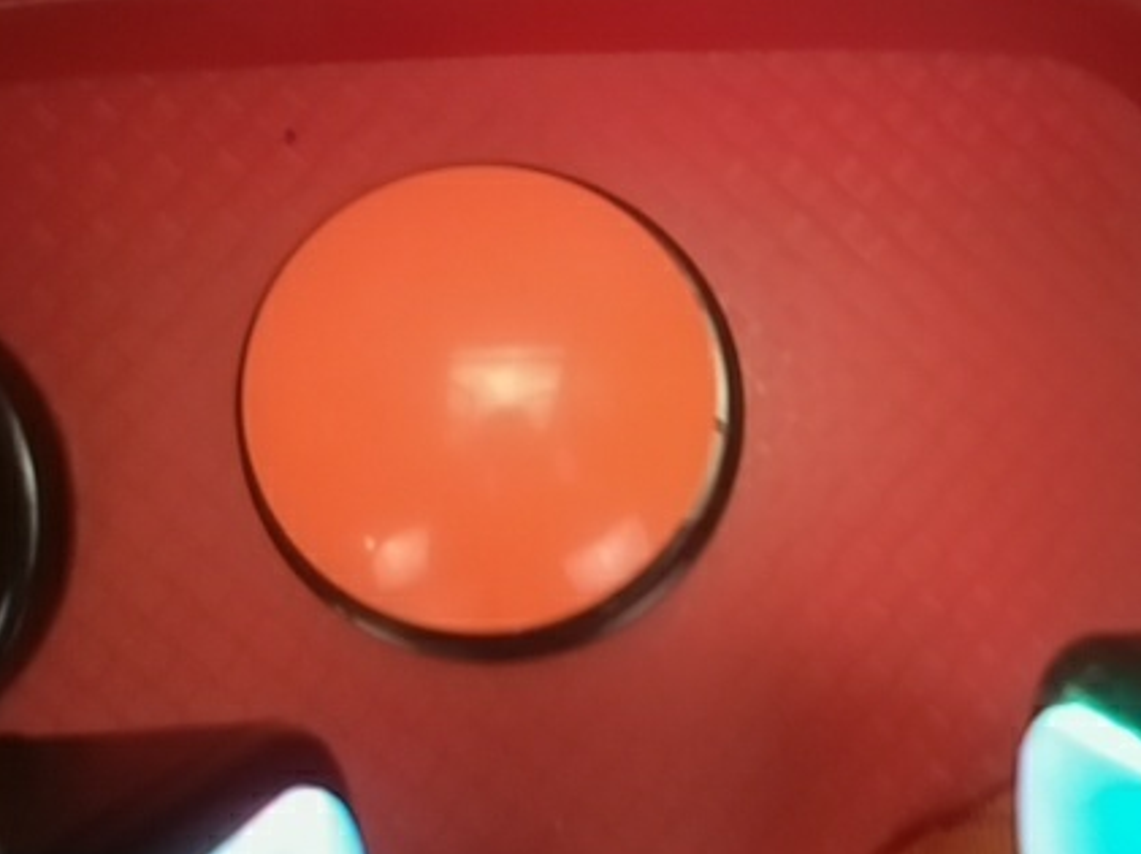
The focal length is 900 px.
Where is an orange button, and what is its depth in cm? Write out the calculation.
Pixel: (489, 389)
Edges: (246, 439), (736, 378)
Apparent span = √((736 − 246)² + (439 − 378)²) = 494 px
True span ≈ 7.2 cm
Depth = focal length × true span / apparent span = 900 × 7.2 / 494 = 13.1 cm
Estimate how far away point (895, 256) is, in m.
0.17
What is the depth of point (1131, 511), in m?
0.18
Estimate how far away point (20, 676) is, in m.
0.15
